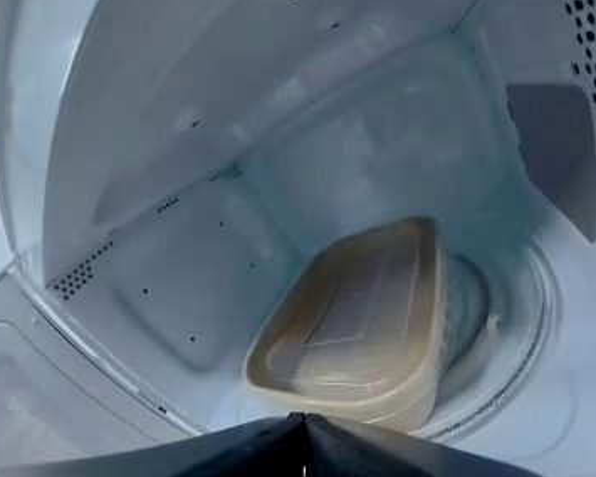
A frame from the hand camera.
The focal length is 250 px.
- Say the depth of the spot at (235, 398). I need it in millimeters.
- About 214 millimeters.
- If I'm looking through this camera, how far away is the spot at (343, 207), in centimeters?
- About 32.1 centimeters.
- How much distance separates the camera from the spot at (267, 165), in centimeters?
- About 32.9 centimeters.
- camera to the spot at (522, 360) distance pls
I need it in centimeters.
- About 10.2 centimeters.
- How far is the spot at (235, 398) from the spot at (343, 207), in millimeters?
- About 254 millimeters.
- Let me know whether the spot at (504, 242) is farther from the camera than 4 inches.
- Yes.
